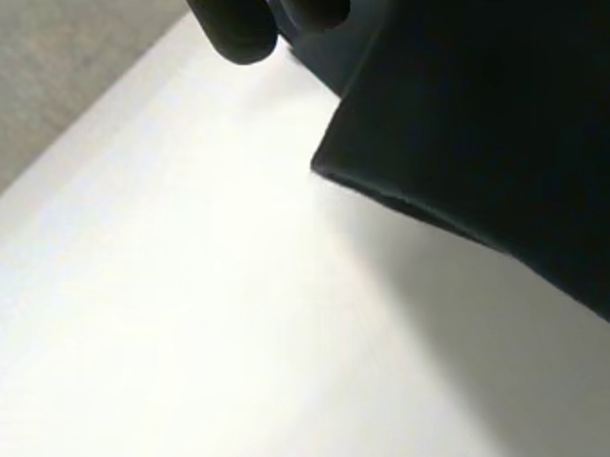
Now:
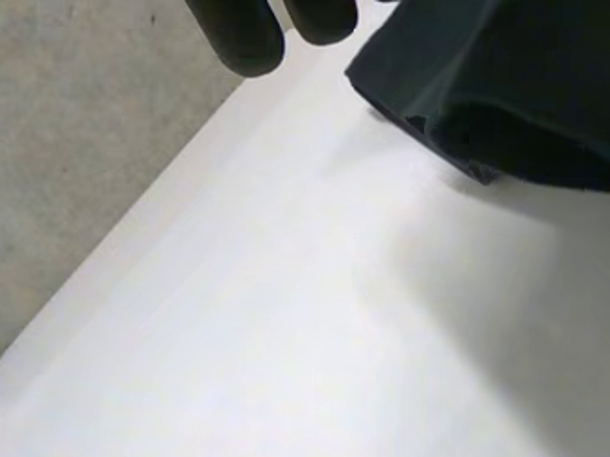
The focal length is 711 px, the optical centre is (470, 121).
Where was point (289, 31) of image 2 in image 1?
out of view
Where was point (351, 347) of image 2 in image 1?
[233, 301]
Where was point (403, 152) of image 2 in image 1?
[318, 97]
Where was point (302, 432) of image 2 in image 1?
[169, 391]
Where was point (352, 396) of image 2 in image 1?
[226, 353]
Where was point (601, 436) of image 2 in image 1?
[480, 407]
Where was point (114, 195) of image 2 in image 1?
[27, 137]
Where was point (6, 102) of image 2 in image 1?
out of view
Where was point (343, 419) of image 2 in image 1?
[213, 379]
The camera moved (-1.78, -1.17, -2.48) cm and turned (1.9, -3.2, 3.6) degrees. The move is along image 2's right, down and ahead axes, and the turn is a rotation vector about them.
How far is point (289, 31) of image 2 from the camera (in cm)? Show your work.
Match in image 1: out of view, so can't triangulate
Depth ≈ 69.3 cm
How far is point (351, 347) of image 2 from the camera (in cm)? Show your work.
Match in image 1: (233, 301)
Lens distortion: small
Corrected for the turn = (233, 301) rotated by (-1.9, 3.2, -3.6) degrees = (287, 336)
Parallax in x = 287 − 351 = -64 px
Pixels from centre = 287 − 470 = -183 px
Depth = (focal length × move right − pixels from centre × move ahead) / parallax = (711 × (-1.78) − (-183) × (-2.48)) / (-64) = (-1265.58 − 453.84) / (-64) = -1719.42 / (-64) = 26.9 cm
